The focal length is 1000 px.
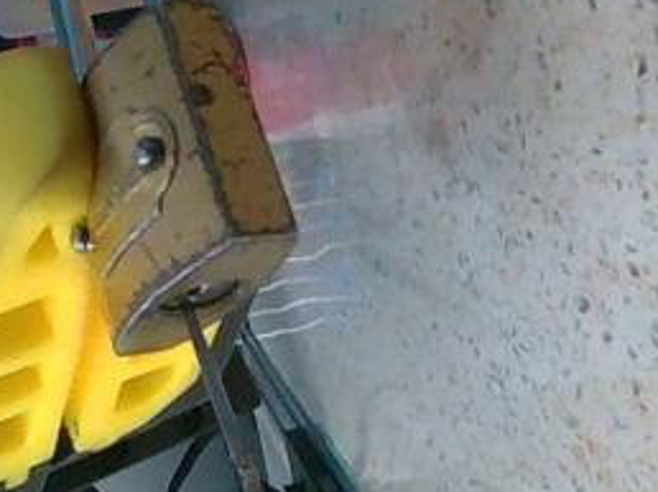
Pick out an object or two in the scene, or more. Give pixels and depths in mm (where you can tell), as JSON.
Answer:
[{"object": "thin dark key", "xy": [235, 429]}, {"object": "brass padlock", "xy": [184, 174], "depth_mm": 92}]

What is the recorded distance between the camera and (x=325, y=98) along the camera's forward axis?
32.5cm

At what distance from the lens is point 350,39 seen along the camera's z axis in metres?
0.281

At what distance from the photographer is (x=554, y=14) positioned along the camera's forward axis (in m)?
0.158

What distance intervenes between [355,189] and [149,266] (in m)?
0.218

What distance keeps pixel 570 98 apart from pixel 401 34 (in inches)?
3.20

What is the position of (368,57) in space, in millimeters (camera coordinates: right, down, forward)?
(10, -50, 264)

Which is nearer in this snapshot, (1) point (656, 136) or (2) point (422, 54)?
(1) point (656, 136)

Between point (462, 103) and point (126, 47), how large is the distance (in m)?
0.120

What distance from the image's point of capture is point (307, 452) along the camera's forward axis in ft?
1.696

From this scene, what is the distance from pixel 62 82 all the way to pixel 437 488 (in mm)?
219

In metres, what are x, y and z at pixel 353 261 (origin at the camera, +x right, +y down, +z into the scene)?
(0.008, 0.005, 0.340)

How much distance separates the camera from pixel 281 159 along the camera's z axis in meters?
0.433

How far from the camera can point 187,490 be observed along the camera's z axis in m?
0.481

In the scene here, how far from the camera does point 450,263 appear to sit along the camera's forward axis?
0.780 feet

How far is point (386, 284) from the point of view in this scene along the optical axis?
0.303 metres

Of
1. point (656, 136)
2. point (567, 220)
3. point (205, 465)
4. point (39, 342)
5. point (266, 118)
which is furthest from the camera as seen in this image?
point (205, 465)

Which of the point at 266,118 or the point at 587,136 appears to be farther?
the point at 266,118
